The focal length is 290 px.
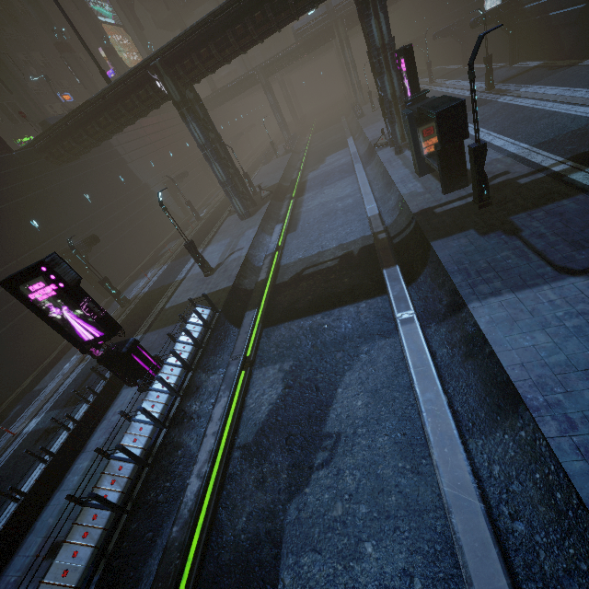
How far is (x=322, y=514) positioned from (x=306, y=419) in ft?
8.47

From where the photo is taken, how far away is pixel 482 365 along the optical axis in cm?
751

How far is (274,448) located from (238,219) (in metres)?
21.9

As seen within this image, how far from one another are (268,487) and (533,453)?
246 inches

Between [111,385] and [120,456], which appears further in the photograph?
[111,385]

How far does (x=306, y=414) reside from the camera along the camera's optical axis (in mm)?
9320

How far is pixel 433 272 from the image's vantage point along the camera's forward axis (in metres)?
11.0

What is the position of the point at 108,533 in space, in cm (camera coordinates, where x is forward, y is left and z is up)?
(760, 481, -616)

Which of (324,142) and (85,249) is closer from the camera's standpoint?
(85,249)

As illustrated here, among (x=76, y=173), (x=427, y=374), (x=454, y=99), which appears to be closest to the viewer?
(x=427, y=374)

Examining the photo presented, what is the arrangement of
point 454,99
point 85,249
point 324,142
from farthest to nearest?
point 324,142 → point 85,249 → point 454,99

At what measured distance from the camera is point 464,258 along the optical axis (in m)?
10.1

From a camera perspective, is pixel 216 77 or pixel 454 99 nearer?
pixel 454 99

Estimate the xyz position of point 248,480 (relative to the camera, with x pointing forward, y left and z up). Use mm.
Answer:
(8430, 1304, -5334)

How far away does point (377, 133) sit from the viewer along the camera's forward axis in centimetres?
2961

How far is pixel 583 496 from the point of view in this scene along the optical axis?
4684mm

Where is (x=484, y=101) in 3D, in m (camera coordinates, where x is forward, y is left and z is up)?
(22.80, -14.71, 14.92)

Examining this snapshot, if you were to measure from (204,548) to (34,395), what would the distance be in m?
15.2

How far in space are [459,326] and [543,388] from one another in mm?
2877

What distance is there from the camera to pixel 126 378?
1155cm

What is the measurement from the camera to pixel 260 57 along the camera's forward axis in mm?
65188

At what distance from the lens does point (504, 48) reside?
96.3 feet

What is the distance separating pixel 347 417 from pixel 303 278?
28.4 ft
